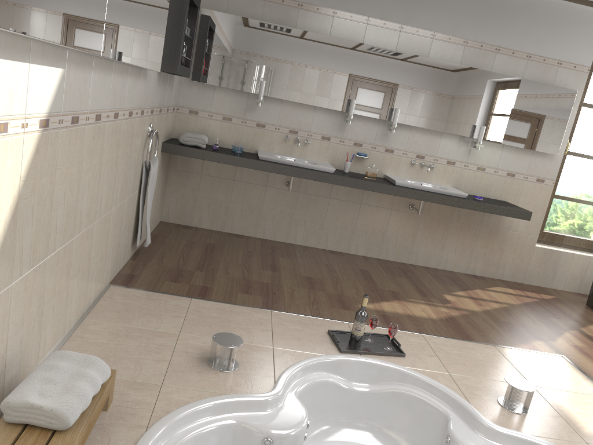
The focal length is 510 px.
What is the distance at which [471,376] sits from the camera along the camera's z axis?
9.47 feet

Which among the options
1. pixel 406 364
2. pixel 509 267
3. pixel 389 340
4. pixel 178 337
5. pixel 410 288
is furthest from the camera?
pixel 509 267

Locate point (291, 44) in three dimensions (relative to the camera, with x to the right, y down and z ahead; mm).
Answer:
(-42, -1531, 4414)

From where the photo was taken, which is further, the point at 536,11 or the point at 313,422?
the point at 536,11

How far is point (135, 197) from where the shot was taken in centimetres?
346

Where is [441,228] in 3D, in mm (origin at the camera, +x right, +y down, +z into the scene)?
(1407, 53, 4981)

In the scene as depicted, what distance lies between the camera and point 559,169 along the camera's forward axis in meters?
5.09

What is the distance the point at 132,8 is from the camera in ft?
7.53

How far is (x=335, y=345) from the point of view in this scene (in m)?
2.93

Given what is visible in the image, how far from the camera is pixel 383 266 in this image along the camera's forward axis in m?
4.77

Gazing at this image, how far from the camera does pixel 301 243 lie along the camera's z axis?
492 centimetres

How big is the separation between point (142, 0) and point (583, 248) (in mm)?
4886

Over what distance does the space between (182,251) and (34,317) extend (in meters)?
2.04

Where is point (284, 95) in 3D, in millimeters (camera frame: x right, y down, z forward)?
(-109, -1111, 4509)

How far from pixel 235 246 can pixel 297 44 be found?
5.97 feet

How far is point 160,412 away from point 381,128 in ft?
11.2

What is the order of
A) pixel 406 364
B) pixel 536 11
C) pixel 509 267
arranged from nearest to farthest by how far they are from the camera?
pixel 406 364 → pixel 536 11 → pixel 509 267

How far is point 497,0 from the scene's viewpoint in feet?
14.9

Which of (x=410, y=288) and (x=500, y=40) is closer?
(x=410, y=288)

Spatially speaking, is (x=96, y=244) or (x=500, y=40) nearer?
(x=96, y=244)

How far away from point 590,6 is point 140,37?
3.95 m

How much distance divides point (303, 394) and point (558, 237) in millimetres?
3853

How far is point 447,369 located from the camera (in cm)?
291
